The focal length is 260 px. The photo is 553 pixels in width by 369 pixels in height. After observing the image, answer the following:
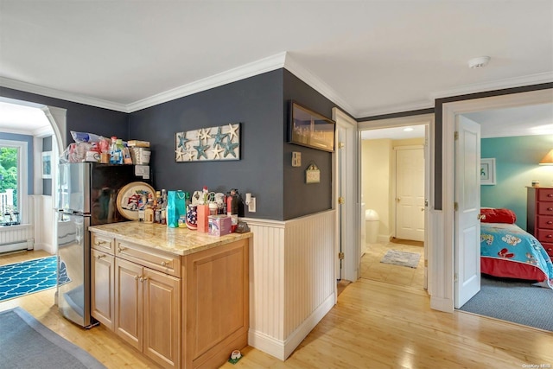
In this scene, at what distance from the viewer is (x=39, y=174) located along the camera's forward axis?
4.86 m

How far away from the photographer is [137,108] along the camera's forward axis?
307 cm

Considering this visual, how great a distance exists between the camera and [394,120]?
3.28m

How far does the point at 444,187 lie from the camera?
271 cm

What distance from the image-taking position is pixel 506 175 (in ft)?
16.2

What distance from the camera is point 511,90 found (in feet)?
7.95

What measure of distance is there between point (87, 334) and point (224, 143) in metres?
2.04

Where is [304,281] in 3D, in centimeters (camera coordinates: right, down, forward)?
(24, 84, 223)

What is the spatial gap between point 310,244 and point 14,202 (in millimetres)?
5680

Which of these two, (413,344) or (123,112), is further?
(123,112)

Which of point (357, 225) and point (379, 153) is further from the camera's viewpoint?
point (379, 153)

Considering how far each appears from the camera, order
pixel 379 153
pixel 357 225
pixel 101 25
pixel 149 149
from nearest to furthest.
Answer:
pixel 101 25
pixel 149 149
pixel 357 225
pixel 379 153

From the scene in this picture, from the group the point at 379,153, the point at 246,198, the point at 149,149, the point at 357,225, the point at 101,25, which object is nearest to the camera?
the point at 101,25

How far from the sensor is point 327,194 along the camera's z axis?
2.72 meters

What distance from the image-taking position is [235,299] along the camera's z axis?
1.99m

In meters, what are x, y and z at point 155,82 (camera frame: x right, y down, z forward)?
(-1.15, -0.97, 2.44)

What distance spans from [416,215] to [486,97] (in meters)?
3.61

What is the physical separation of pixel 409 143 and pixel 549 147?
2241 mm

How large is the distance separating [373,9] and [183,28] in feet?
3.65

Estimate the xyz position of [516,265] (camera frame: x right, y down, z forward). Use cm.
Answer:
(310, 105, 332)

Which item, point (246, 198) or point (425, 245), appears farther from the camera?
point (425, 245)

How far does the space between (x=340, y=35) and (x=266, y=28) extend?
1.57 ft

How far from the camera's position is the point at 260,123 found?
6.78 feet
